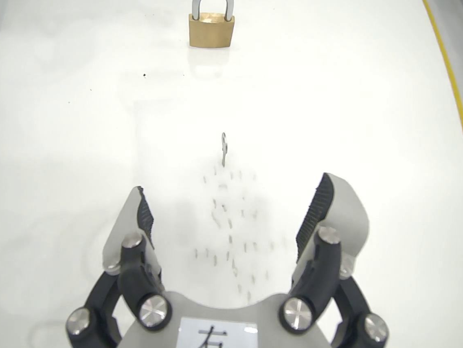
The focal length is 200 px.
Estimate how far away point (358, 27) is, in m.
0.242
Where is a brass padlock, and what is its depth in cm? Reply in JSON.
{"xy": [209, 29], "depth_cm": 18.6}
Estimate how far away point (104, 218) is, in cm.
16.9
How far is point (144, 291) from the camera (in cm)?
6.6
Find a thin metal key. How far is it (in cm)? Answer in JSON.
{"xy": [224, 139], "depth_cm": 19.5}
